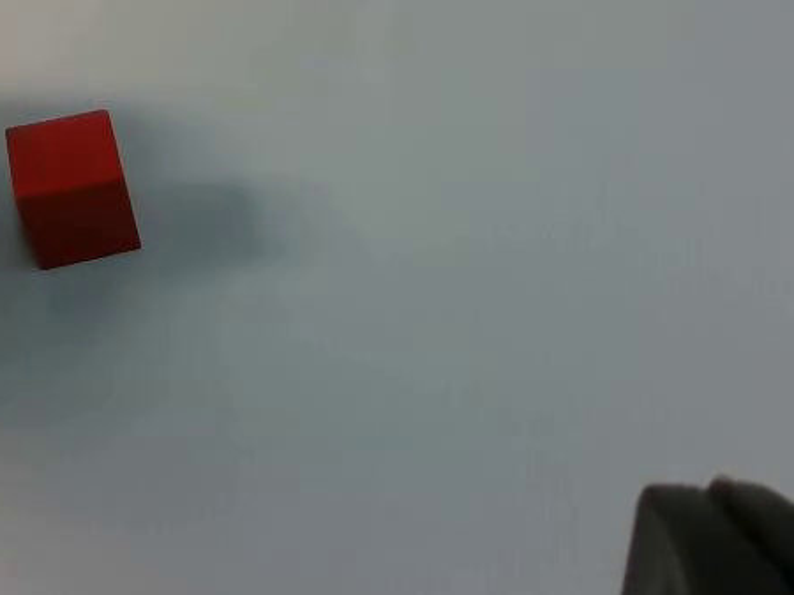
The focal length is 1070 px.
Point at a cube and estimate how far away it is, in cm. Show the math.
Position in the image: (73, 186)
Edge pixels: (53, 121), (86, 260)
Span in pixels = sqrt((86 - 53)**2 + (260 - 121)**2) = 143 px
Real span ~ 6.7 cm
Depth = focal length * real span / span in pixels = 1070 * 6.7 / 143 = 50.1 cm
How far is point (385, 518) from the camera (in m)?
0.411
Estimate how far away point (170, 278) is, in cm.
50.2
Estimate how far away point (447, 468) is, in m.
0.425
